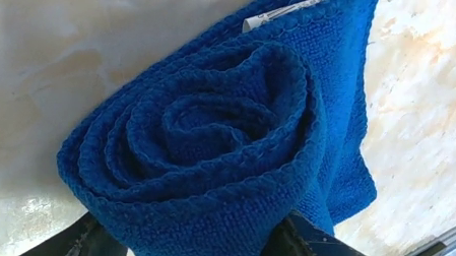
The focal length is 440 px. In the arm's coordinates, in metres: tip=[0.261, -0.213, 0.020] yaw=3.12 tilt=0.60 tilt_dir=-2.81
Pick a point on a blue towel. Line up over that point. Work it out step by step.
Blue towel: pixel (217, 146)
Spot straight below the gripper: (191, 201)
Error right in the picture ≈ -0.002 m
Error up in the picture ≈ 0.035 m
Picture right, in the arm's axes = (cos(yaw), sin(yaw)) = (cos(3.12), sin(3.12)) = (-1.000, 0.022)
Picture up, in the arm's axes = (-sin(yaw), cos(yaw)) = (-0.022, -1.000)
Move = error right × picture right + error up × picture up = -0.002 × (-1.000, 0.022) + 0.035 × (-0.022, -1.000) = (0.001, -0.035) m
New position = tip + move = (0.261, -0.213) + (0.001, -0.035) = (0.262, -0.248) m
Distance to move = √(0.001² + (-0.035)²) = 0.035 m
Lined up to begin with (within 0.02 m)? 0.035 ≥ 0.02, so no
